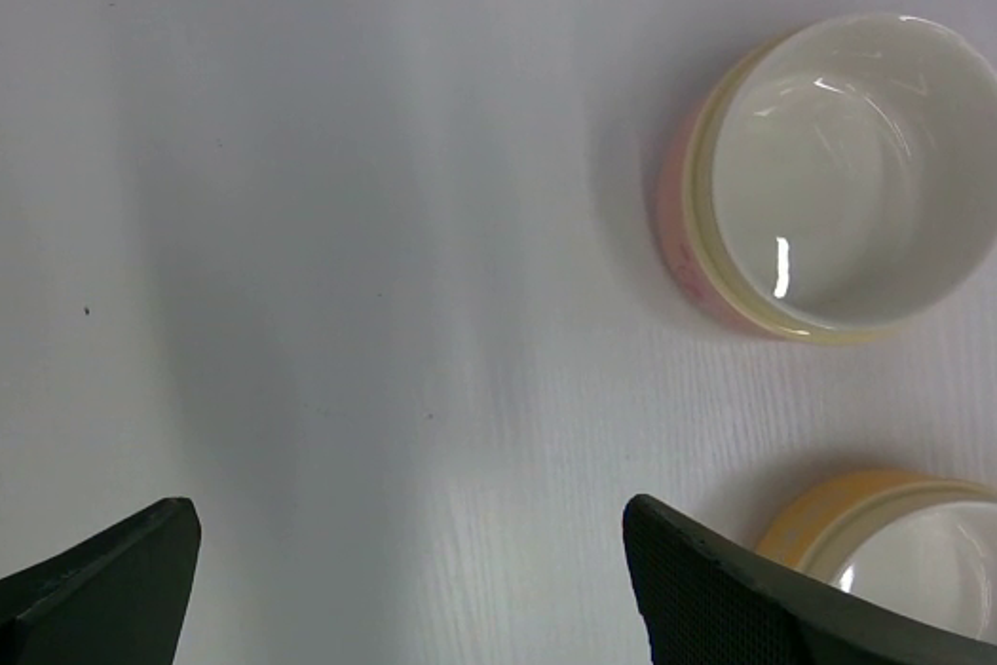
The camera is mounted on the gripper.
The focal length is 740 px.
* **the pink bowl at (690,190) fingertip range:** 19.1 centimetres
* **the orange bowl at (846,513) offset from the jaw tips along pointing direction:** 7.4 centimetres
* **the orange bowl at (846,513) lateral side vs the fingertips:** Right
